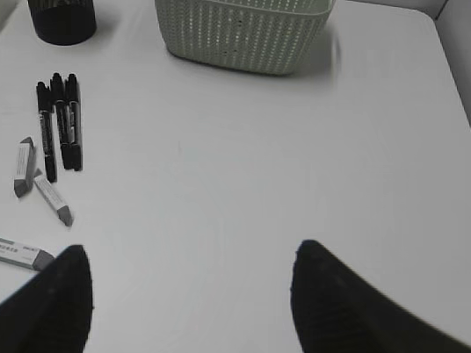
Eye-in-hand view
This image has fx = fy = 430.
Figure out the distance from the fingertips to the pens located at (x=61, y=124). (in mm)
360 mm from the fingertips.
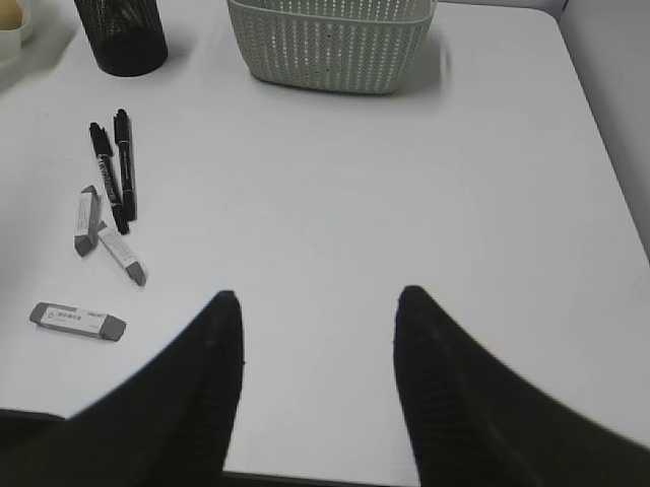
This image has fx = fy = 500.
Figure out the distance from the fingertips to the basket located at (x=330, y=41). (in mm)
396 mm from the fingertips.
